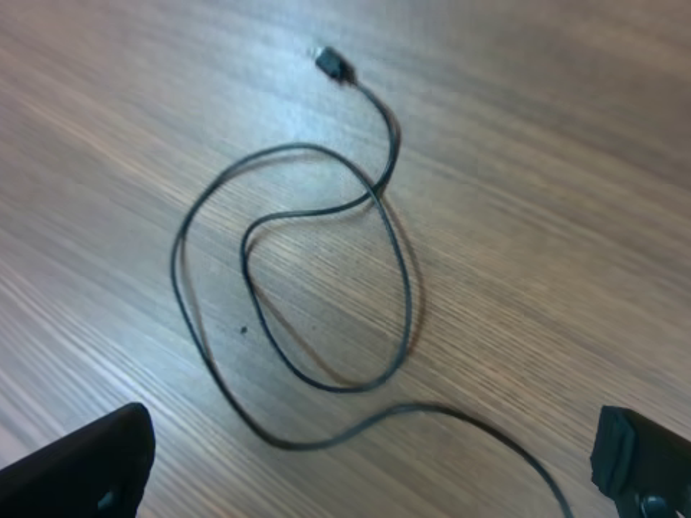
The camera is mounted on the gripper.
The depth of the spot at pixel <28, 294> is 15.9 inches.
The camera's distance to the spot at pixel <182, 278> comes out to 13.7 inches.
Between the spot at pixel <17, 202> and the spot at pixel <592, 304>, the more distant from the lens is the spot at pixel <17, 202>.
